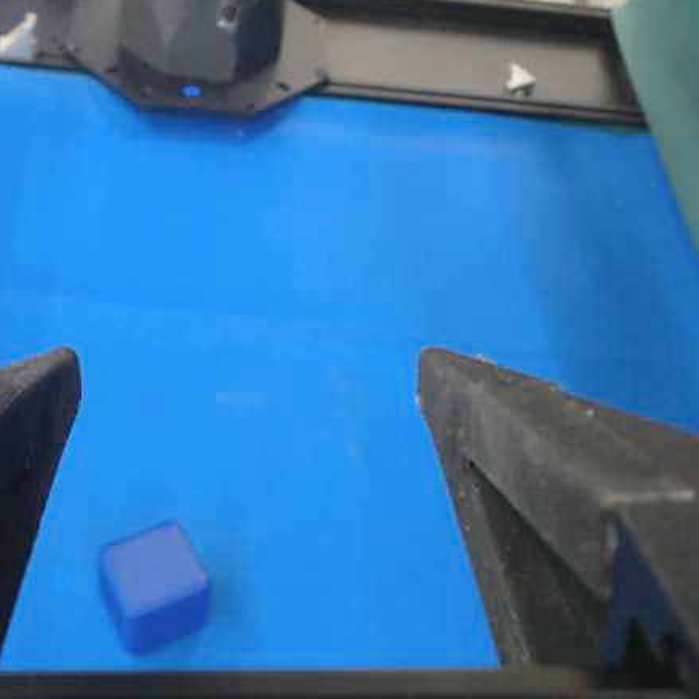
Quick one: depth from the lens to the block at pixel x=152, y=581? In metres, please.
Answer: 0.454
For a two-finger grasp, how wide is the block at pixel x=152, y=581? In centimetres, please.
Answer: 4.5
